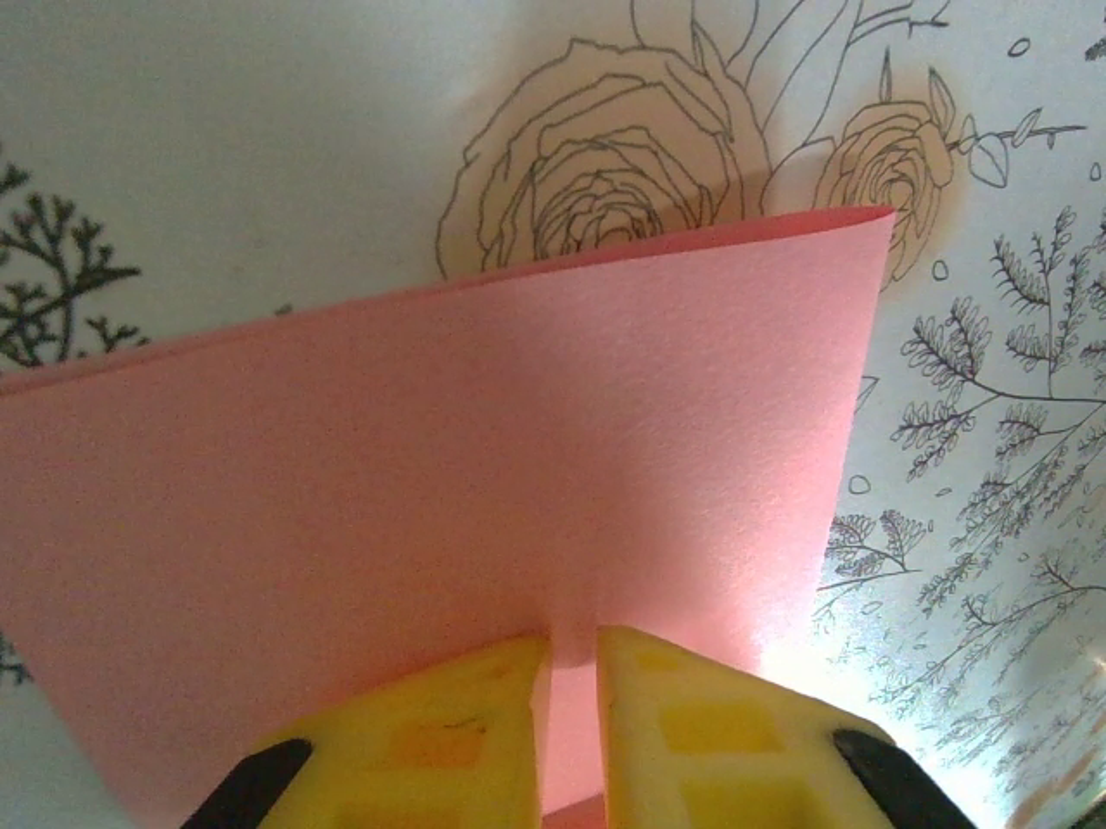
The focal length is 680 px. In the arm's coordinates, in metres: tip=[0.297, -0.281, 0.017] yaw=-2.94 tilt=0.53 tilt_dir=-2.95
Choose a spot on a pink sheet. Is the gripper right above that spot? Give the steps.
Pink sheet: pixel (282, 513)
Going straight down, the gripper lands at: (568, 658)
Offset right in the image: about -0.031 m
Offset up in the image: about 0.036 m
Image right, in the arm's axes = (cos(yaw), sin(yaw)) = (cos(-2.94), sin(-2.94)) = (-0.980, -0.200)
Image up, in the arm's axes = (-sin(yaw), cos(yaw)) = (0.200, -0.980)
Move = offset right * image right + offset up * image up = -0.031 * (-0.980, -0.200) + 0.036 * (0.200, -0.980) = (0.038, -0.029) m
New position = tip + move = (0.297, -0.281) + (0.038, -0.029) = (0.335, -0.310) m
Length of the move = sqrt(0.038^2 + (-0.029)^2) = 0.048 m
Lined up (within 0.02 m)? 0.048 >= 0.02, so no
